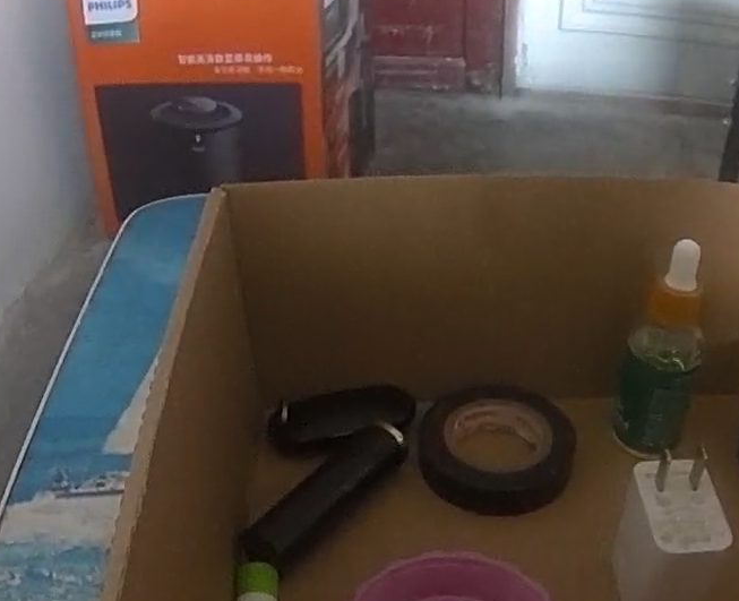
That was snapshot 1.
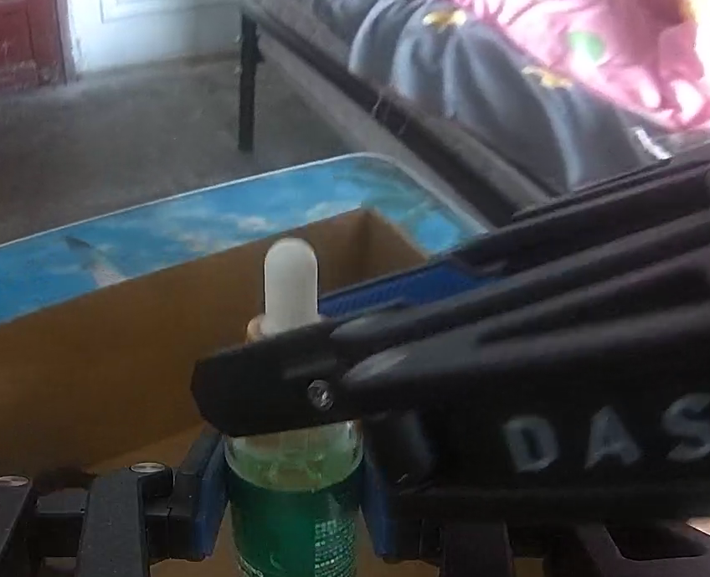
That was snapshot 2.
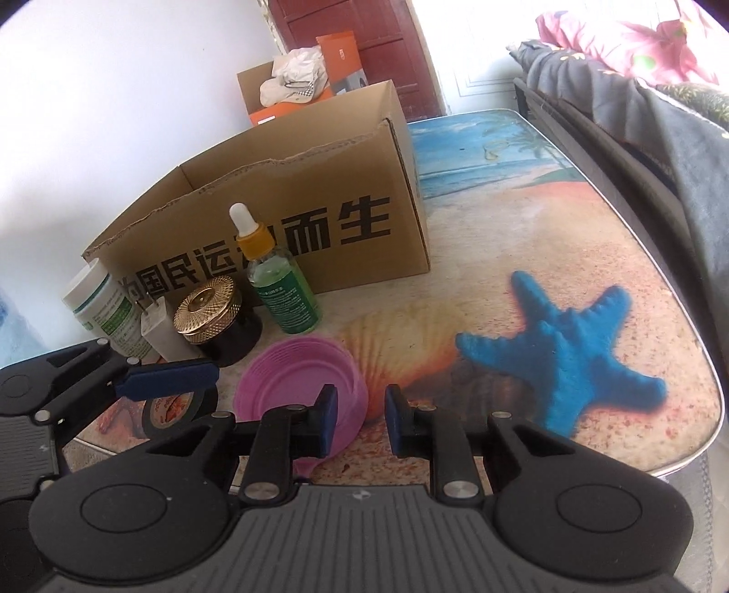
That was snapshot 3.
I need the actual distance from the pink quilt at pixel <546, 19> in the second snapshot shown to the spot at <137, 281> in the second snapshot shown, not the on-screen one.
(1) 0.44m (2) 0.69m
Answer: 2
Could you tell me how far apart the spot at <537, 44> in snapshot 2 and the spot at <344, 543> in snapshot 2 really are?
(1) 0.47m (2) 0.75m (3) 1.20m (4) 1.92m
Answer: 2
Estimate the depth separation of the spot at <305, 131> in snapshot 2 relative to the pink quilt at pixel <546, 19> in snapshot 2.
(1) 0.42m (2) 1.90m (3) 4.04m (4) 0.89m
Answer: 4
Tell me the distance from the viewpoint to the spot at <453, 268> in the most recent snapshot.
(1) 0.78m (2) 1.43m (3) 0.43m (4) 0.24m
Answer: 4
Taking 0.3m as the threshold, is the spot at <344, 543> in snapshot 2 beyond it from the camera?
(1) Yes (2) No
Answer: 2
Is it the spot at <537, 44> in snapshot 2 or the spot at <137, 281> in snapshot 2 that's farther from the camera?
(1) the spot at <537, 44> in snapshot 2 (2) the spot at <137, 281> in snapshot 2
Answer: 1
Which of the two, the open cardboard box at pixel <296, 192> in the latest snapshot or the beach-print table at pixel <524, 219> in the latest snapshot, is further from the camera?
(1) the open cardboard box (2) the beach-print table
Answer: 2
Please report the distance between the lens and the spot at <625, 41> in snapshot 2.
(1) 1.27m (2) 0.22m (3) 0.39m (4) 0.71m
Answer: 4
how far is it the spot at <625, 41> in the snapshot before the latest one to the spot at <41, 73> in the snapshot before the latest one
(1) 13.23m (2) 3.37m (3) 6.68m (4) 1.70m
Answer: 4
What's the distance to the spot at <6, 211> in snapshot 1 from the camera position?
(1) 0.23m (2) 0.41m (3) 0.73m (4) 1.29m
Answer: 4
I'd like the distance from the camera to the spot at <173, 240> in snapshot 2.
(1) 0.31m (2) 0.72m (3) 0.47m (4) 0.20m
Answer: 3
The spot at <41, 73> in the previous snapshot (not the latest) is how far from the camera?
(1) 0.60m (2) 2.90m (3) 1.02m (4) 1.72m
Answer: 4
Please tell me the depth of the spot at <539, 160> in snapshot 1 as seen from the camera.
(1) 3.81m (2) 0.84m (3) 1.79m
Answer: 3
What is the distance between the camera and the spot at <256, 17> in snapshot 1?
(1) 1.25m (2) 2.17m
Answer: 1
